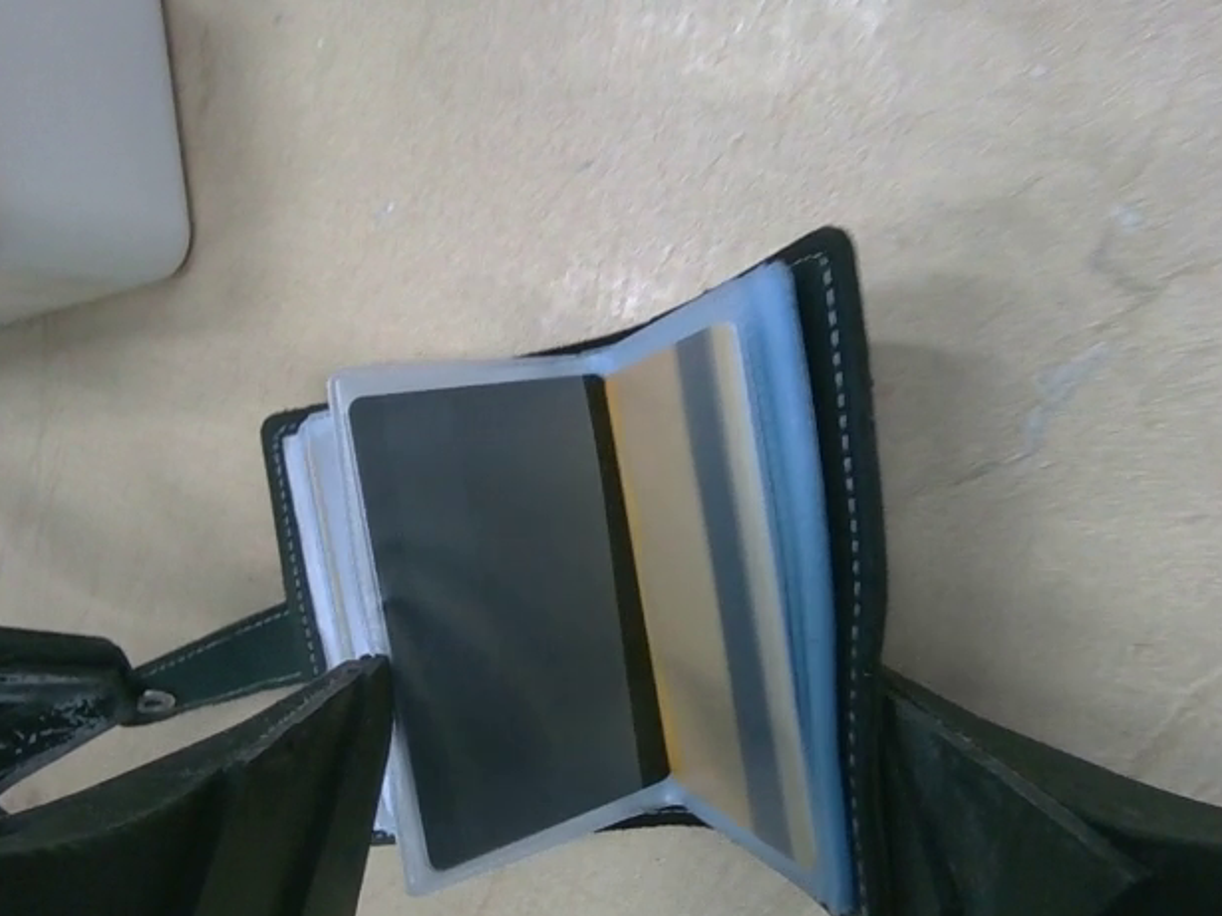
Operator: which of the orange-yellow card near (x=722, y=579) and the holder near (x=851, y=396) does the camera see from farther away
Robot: the orange-yellow card
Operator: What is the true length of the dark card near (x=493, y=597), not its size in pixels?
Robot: 7.7 cm
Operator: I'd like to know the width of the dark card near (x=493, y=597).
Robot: 4.3 cm
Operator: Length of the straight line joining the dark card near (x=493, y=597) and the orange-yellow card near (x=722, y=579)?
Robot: 4.1 cm
